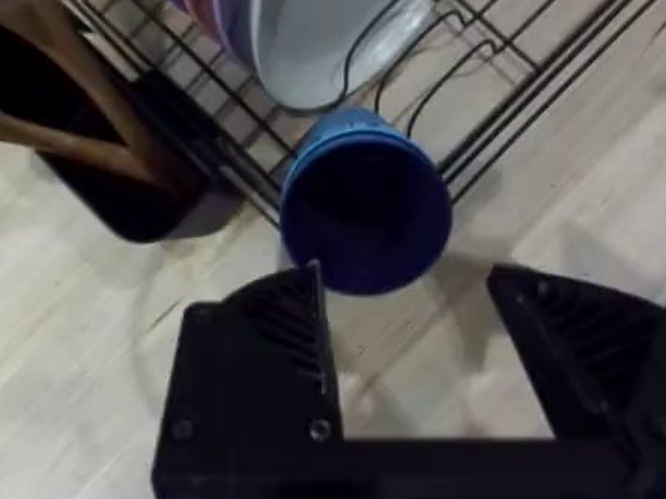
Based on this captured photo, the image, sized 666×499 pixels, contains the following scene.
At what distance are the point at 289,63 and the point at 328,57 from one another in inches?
1.43

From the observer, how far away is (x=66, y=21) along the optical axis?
0.751ft

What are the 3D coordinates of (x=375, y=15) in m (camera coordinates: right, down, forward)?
(0.026, -0.147, 0.348)

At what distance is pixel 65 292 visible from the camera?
1.211 ft

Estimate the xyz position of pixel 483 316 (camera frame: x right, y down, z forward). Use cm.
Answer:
(10.0, 4.5, 37.7)

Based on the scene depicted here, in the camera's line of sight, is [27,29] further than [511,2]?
No

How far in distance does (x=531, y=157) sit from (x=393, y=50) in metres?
0.12

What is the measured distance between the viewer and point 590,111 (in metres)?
0.38

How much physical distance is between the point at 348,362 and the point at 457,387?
0.07 m

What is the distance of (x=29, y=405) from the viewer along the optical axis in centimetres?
36.5

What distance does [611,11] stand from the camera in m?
0.39

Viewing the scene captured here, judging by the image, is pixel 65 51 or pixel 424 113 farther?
pixel 424 113

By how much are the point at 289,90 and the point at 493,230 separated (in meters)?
0.17

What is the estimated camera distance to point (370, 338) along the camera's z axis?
373mm

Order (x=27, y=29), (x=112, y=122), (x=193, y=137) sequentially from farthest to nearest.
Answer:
(x=193, y=137)
(x=112, y=122)
(x=27, y=29)

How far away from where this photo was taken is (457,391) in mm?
373

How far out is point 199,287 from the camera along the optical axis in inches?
14.62

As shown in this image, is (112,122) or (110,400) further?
(110,400)

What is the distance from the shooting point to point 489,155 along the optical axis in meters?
0.38

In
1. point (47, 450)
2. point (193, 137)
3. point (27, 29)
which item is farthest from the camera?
point (47, 450)

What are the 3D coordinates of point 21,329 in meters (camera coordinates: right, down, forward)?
(-0.219, 0.057, 0.367)

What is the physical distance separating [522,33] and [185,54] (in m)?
0.23

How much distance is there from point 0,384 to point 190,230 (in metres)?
0.21
